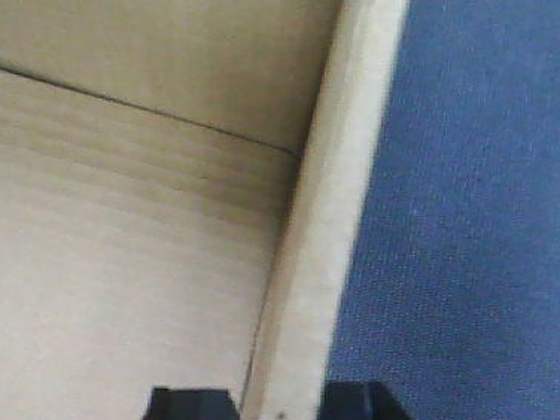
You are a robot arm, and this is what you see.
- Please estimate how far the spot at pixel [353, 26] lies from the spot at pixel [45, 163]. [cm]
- 21.0 centimetres
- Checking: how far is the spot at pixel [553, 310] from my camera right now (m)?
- 0.349 metres
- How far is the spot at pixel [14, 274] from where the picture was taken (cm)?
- 28.1 centimetres
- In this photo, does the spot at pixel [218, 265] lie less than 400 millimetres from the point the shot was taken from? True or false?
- true
